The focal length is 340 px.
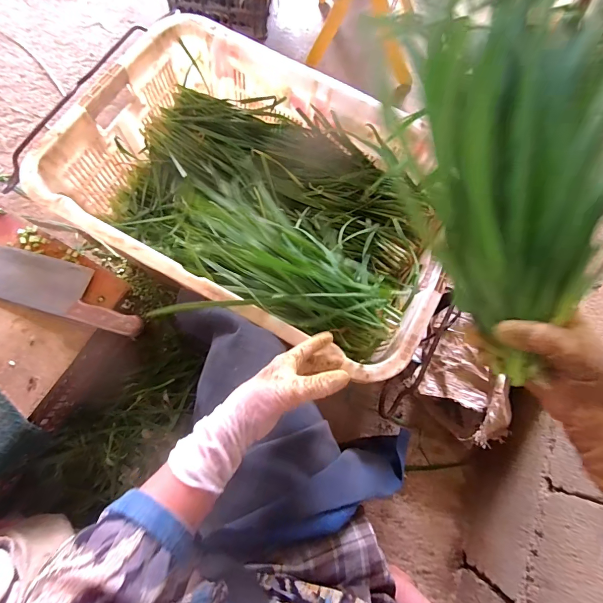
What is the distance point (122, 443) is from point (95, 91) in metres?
0.660

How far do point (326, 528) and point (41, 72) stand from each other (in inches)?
61.67

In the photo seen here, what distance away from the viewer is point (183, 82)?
0.775 m

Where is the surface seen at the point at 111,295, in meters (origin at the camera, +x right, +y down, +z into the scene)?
(-0.320, -0.011, 0.559)

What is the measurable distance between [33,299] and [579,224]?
0.692 m

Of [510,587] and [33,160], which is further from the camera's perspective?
[510,587]

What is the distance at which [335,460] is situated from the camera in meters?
0.449

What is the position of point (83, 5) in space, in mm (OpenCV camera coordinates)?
(-844, -1144, 1265)

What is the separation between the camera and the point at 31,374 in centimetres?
51.2

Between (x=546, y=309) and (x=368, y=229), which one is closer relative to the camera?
(x=546, y=309)

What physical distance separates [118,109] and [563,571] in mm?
1122

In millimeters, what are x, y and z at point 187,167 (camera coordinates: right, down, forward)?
(-237, -276, 690)

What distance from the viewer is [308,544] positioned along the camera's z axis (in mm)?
395

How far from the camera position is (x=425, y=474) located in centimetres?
82.9

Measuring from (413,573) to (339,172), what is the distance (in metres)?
0.880

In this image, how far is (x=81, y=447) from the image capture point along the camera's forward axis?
67.8 centimetres

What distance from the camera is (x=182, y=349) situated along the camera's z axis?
0.793 m

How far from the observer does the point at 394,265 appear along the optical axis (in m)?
0.661

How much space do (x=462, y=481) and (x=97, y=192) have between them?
41.17 inches

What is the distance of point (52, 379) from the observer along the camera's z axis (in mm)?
512

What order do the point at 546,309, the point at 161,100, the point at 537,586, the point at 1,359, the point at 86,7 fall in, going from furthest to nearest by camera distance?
the point at 86,7, the point at 161,100, the point at 537,586, the point at 1,359, the point at 546,309

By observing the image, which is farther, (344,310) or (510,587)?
(510,587)

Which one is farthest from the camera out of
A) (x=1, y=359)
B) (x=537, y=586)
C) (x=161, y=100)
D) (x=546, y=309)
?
(x=161, y=100)
